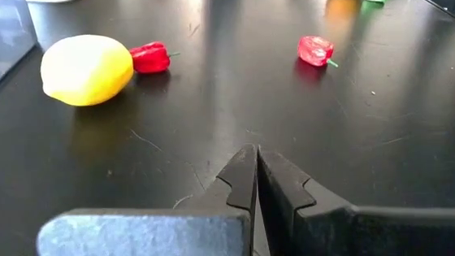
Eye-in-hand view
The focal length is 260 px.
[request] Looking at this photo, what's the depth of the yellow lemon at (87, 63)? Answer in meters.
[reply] 0.18 m
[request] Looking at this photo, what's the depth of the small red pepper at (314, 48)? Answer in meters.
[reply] 0.27 m
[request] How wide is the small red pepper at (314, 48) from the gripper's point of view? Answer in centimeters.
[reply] 3 cm
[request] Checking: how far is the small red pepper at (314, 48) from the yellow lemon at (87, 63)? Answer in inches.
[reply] 8 in
